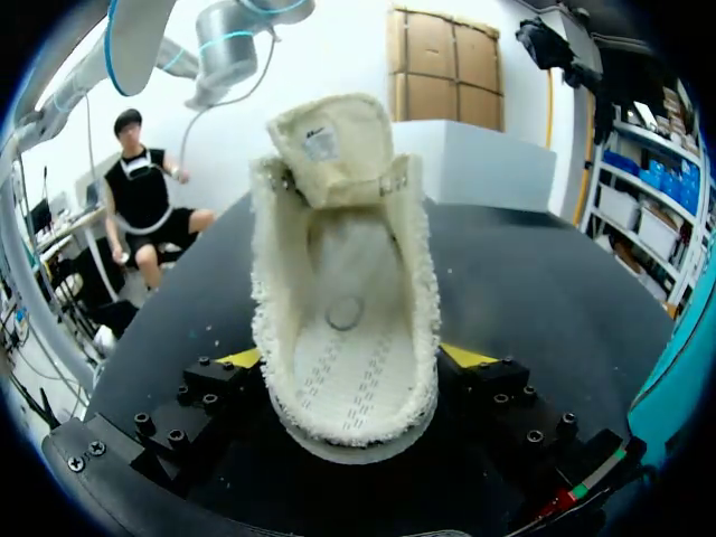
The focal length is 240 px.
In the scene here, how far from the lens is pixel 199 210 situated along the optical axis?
1133mm

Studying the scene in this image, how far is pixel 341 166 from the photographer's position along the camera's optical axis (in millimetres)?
155

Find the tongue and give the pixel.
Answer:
[333,139]

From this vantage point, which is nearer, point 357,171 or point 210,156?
point 357,171

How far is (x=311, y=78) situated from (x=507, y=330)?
62.82 inches

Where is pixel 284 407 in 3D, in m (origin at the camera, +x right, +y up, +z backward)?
(-0.024, -0.046, -0.065)

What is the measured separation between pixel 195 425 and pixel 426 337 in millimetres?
83

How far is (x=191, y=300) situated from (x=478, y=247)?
0.293 m

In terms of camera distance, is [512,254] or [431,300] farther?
[512,254]

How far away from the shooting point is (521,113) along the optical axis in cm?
111.3

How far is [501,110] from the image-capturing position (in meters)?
1.172

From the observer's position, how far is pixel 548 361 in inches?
4.31

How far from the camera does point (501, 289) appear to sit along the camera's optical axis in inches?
7.07

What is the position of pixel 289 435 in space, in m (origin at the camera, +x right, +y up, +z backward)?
(-0.031, -0.077, -0.083)

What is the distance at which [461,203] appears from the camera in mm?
374

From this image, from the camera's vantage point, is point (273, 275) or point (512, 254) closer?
point (273, 275)

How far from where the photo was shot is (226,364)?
0.077 metres
